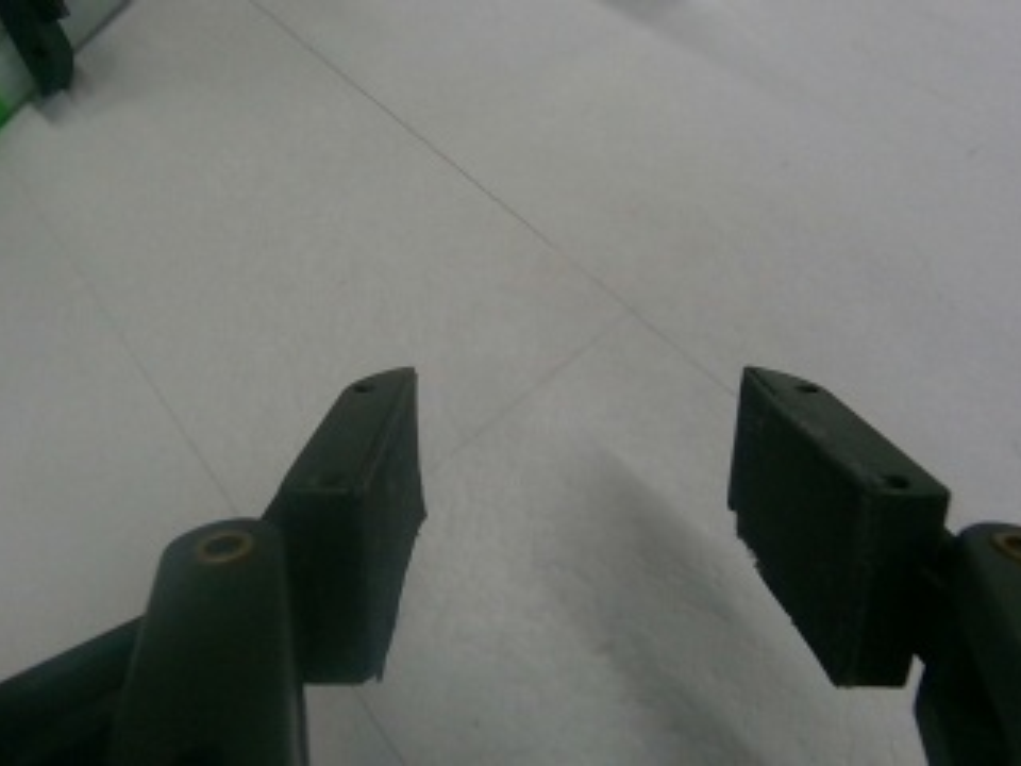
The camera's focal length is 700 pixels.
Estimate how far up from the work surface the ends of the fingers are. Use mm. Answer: 31
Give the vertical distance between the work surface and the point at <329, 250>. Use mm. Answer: 0
